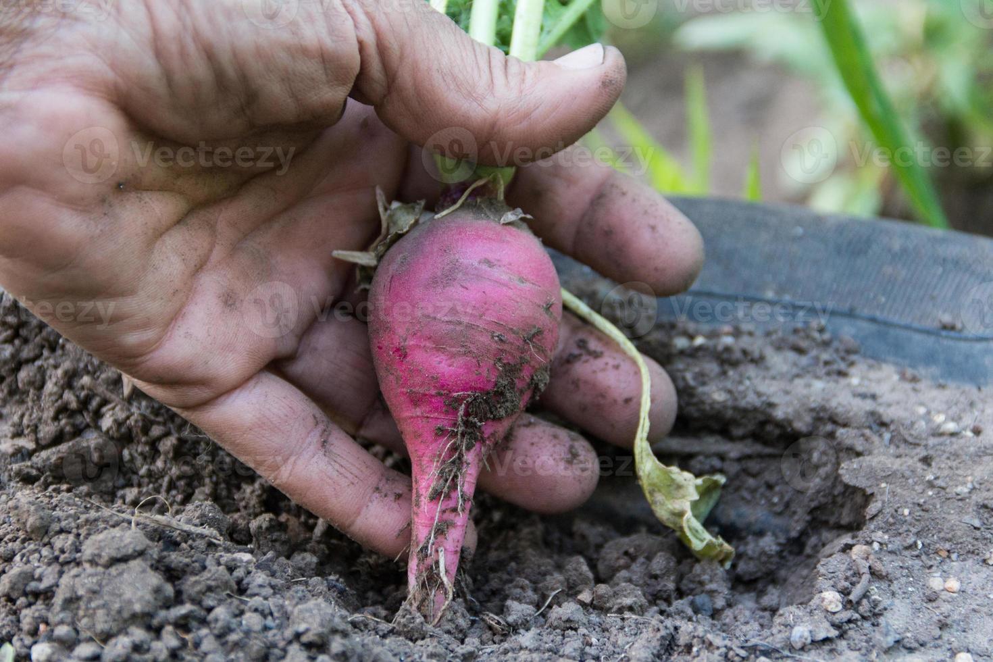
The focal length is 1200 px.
1. Please compute the straight-line distance between the point at <572, 1> and the pink radish at <459, 365>.
(a) 19 centimeters
(b) 11 centimeters
b
2. More than 40 centimeters between the camera and the pink radish?
(a) No
(b) Yes
a
3. At what distance from the camera does the point at <572, 1> appear?
(a) 31 centimeters
(b) 52 centimeters
a
4. How far does the point at <413, 409> lie from the point of view of this shot?
(a) 13 centimeters
(b) 27 centimeters
(c) 54 centimeters
b
5. From this vantage point, how far off is the point at <354, 461>?
(a) 27 centimeters
(b) 58 centimeters
a
6. At what distance from the camera does the point at <947, 286> appear?
(a) 33 centimeters
(b) 18 centimeters
a
7. Q: distance between the point at <354, 461> and the point at <413, 409>?
(a) 4 centimeters
(b) 2 centimeters
(c) 7 centimeters
(d) 3 centimeters
b
